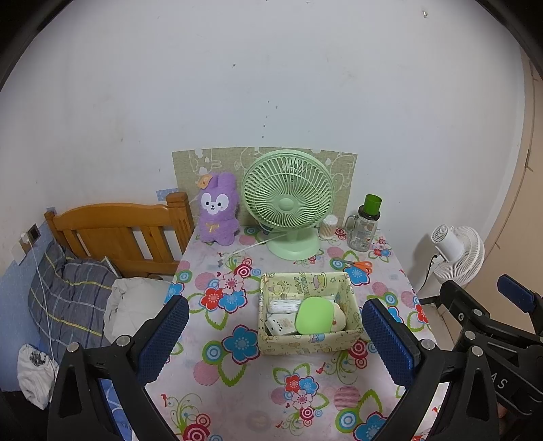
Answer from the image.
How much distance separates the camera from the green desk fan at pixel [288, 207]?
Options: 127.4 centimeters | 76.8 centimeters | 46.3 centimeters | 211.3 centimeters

46.3 centimeters

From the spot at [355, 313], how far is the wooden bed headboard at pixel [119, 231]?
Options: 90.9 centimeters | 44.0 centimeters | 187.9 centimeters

90.9 centimeters

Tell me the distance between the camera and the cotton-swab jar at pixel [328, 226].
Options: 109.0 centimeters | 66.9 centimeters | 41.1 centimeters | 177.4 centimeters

66.9 centimeters

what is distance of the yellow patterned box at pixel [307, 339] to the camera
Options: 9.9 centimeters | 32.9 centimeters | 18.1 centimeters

32.9 centimeters

